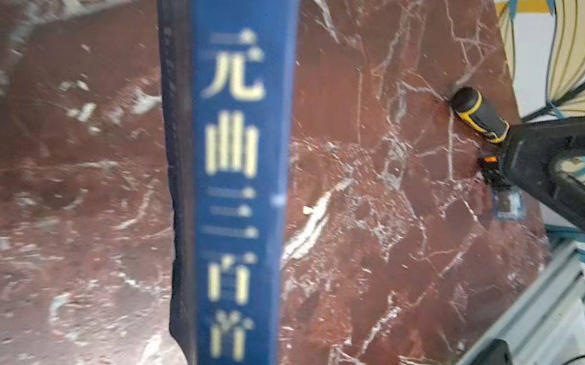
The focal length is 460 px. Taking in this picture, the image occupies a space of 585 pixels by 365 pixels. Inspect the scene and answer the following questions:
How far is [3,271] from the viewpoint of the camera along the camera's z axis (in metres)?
0.226

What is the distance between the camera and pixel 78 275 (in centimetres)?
25.1

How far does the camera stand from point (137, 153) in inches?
10.89

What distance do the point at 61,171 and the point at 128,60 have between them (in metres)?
0.077

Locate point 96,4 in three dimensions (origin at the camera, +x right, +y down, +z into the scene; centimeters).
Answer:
(-11.9, -10.1, 26.3)

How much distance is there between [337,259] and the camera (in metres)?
0.385

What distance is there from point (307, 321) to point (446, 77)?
28.4cm

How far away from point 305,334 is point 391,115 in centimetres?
20.0

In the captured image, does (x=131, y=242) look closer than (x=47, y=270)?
No

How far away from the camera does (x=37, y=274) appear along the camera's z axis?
23.6cm

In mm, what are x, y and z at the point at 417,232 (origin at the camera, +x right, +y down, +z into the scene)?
(113, 43, 454)

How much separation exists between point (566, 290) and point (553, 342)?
7.3 centimetres

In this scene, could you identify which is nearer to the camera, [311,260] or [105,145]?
[105,145]

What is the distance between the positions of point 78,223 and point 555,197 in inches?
8.89

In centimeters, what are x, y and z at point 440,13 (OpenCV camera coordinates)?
(14.9, -16.5, 50.0)

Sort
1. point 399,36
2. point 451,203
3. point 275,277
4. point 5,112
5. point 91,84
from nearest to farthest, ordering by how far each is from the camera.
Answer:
point 275,277 → point 5,112 → point 91,84 → point 399,36 → point 451,203

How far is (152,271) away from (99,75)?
0.117 m

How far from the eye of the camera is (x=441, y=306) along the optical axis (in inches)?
18.59

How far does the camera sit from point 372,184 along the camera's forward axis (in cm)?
41.6

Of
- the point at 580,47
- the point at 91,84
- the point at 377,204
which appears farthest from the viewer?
the point at 580,47

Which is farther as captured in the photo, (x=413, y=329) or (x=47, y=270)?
(x=413, y=329)

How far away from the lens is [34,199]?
9.32 inches

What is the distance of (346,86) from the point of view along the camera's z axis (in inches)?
15.83
